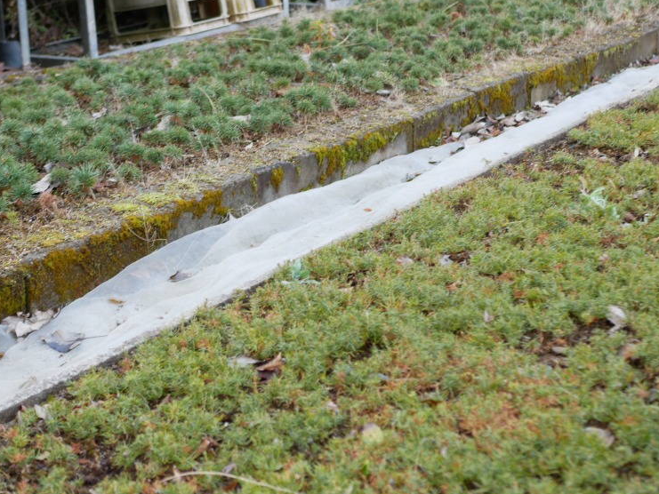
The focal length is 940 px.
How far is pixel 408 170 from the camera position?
571 centimetres

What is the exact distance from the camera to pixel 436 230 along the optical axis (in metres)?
4.51

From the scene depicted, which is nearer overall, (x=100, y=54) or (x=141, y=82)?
(x=141, y=82)

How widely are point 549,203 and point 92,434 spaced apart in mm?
2595

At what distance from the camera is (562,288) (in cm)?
387

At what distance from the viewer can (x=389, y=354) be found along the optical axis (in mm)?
3497

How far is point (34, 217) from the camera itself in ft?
15.3

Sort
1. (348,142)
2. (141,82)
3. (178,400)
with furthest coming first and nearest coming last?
1. (141,82)
2. (348,142)
3. (178,400)

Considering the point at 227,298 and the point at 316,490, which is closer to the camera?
the point at 316,490

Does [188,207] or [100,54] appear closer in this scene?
[188,207]

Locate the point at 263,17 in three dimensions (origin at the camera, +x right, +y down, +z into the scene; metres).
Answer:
(-0.69, -2.41, 9.75)

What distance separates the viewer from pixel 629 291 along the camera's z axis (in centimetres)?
375

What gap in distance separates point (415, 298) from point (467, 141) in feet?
8.59

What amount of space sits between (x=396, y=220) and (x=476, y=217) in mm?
394

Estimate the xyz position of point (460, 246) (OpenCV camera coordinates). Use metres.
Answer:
(0.60, 0.00, 4.33)

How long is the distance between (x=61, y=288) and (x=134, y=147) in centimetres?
130

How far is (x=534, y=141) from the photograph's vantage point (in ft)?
18.6

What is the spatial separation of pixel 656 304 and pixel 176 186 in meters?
2.56

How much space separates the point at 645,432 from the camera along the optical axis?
9.51 ft

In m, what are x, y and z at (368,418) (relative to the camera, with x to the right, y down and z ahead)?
(0.13, 0.58, 3.16)

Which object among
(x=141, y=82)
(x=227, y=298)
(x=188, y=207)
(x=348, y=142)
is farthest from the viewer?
(x=141, y=82)

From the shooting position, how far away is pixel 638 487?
268 centimetres

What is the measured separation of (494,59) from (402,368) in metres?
4.61
